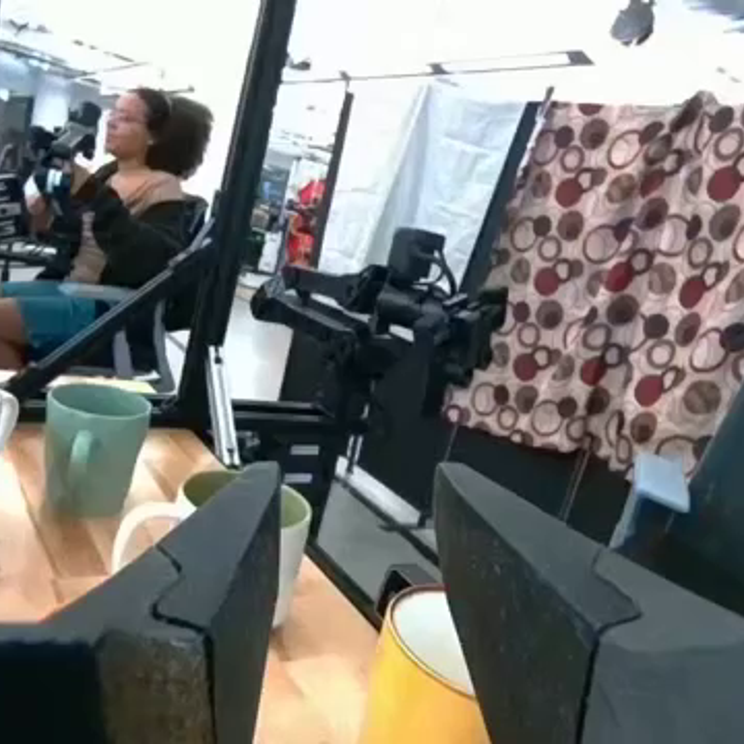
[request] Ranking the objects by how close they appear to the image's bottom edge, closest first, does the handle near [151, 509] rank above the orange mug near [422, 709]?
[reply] no
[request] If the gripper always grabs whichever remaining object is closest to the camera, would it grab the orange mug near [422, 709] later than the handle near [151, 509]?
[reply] no
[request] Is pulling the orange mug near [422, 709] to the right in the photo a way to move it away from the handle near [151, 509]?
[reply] yes
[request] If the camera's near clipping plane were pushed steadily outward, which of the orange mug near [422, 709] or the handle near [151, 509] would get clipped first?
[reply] the orange mug
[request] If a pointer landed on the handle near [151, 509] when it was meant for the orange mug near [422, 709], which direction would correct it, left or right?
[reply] right
